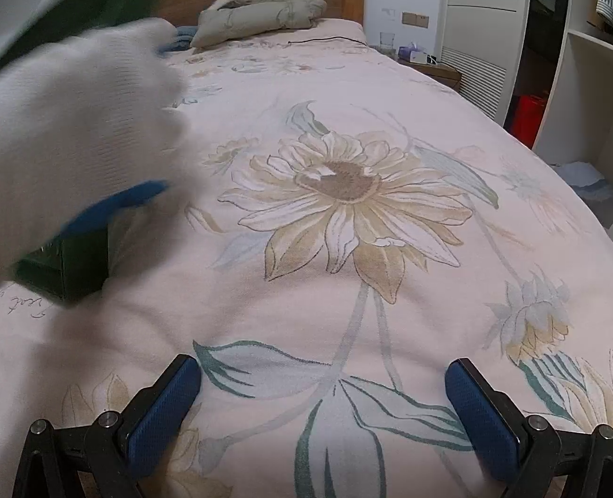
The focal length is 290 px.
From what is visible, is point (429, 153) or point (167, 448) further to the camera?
point (429, 153)

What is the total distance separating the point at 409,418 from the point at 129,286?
0.127 metres

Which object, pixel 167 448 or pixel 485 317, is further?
pixel 485 317

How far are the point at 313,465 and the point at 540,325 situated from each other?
0.102 metres

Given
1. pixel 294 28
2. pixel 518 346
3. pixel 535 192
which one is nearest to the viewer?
pixel 518 346

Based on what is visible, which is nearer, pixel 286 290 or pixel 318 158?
pixel 286 290

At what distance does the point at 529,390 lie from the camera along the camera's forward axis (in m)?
0.070

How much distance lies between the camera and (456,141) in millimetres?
207

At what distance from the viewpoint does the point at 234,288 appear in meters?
0.112

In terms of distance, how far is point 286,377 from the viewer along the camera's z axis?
85 millimetres

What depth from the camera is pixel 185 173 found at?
0.600 feet

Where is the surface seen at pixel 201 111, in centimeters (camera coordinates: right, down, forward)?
(-11.8, -15.5, 28.6)

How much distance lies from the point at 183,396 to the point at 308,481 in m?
0.045

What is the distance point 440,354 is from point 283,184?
117mm

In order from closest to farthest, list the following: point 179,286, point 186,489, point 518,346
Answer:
point 186,489, point 518,346, point 179,286

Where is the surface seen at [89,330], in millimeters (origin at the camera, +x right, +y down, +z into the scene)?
(-99, 34, 101)

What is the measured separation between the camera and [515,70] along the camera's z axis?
2.598 ft

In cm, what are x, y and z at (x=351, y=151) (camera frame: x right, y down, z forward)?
(2.9, -6.5, 18.4)

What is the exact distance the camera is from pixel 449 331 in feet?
0.298

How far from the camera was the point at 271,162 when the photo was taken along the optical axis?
0.583ft

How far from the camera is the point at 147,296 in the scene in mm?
113

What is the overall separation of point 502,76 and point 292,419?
1.415m

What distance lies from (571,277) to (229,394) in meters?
0.167
